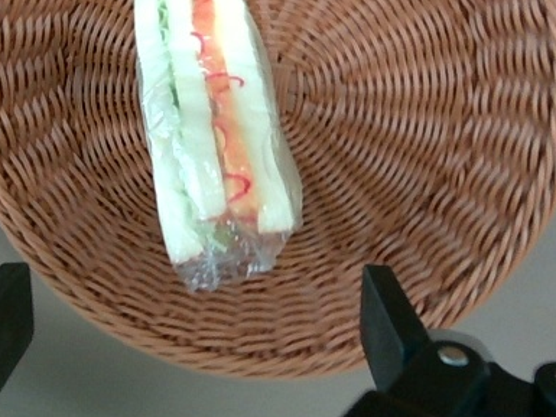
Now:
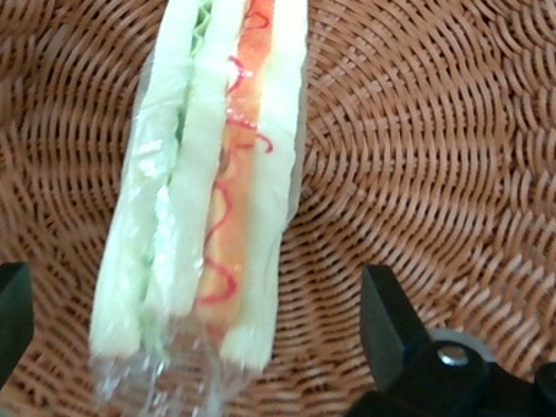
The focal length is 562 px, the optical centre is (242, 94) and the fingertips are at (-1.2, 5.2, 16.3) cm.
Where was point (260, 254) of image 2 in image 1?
[257, 154]
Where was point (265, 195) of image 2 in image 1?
[246, 115]
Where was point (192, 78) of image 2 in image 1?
[170, 60]
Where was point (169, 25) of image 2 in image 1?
[140, 30]
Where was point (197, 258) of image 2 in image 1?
[218, 176]
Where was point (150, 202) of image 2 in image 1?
[171, 153]
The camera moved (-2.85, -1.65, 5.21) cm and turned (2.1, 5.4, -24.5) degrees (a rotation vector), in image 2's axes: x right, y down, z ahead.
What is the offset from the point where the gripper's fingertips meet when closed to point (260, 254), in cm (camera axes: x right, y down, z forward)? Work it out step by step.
Match in image 1: (257, 154)
Lens distortion: small
Corrected for the turn = (257, 154) rotated by (-2.1, -5.4, 24.5) degrees = (175, 164)
Parallax in y = 164 - 254 = -90 px
Pixels from centre = 164 - 94 = 70 px
Depth = (focal length * move down - pixels from centre * move ahead) / parallax = (562 * (-1.65) - 70 * 5.21) / (-90) = (-927.3 - 364.7) / (-90) = -1292 / (-90) = 14.4 cm
Right of the camera = (x - centre x) * depth / focal length = (260 - 242) * 14.4 / 562 = 0.5 cm
Down from the camera = (y - centre y) * depth / focal length = (254 - 94) * 14.4 / 562 = 4.1 cm
From the fingertips = (right, down, depth) - fingertips = (0.5, 4.1, 14.4) - (-1.2, 5.2, 16.3) = (1.7, -1.1, -1.9) cm
Between the fingers? maybe
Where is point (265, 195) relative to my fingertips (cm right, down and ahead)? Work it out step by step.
Match in image 1: (246, 115)
Lens distortion: small
Corrected for the turn = (246, 115) rotated by (-2.1, -5.4, 24.5) degrees = (181, 124)
Parallax in x = 181 - 265 = -84 px
Pixels from centre = 181 - 242 = -61 px
Depth = (focal length * move right - pixels from centre * move ahead) / parallax = (562 * (-2.85) - (-61) * 5.21) / (-84) = (-1601.7 - (-317.81)) / (-84) = -1283.89 / (-84) = 15.3 cm
Right of the camera = (x - centre x) * depth / focal length = (265 - 242) * 15.3 / 562 = 0.6 cm
Down from the camera = (y - centre y) * depth / focal length = (195 - 94) * 15.3 / 562 = 2.7 cm
From the fingertips = (right, down, depth) - fingertips = (0.6, 2.7, 15.3) - (-1.2, 5.2, 16.3) = (1.8, -2.5, -1.0) cm
Between the fingers? no
